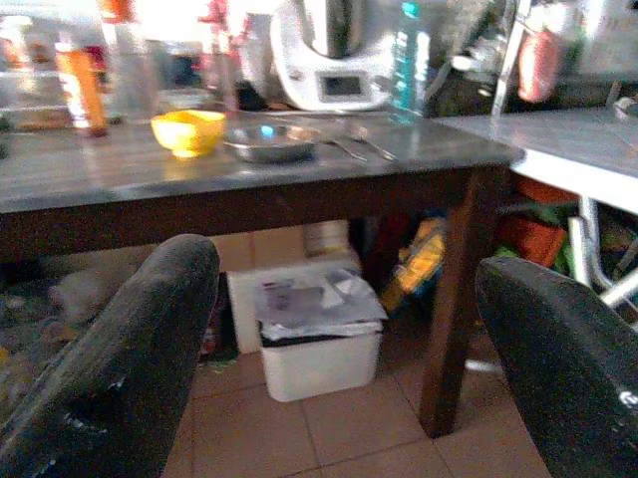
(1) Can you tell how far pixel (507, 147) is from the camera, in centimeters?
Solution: Approx. 66.4 centimeters
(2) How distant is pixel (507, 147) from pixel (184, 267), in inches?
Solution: Approx. 27.1 inches
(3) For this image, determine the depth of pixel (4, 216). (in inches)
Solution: Approx. 19.1 inches
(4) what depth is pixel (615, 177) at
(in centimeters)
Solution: Approx. 52.7 centimeters
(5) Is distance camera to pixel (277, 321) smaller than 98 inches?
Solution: Yes
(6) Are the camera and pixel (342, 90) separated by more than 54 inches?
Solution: No
